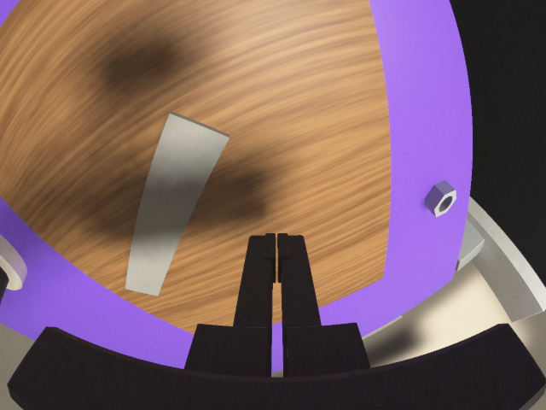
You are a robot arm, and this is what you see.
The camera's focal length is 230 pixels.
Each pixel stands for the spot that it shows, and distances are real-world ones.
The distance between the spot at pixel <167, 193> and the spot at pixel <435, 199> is 232 mm.
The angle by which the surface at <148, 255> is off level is 0°.
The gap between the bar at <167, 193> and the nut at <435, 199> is 199 mm.
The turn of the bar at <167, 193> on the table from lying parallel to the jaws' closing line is 57°.
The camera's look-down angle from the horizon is 48°.
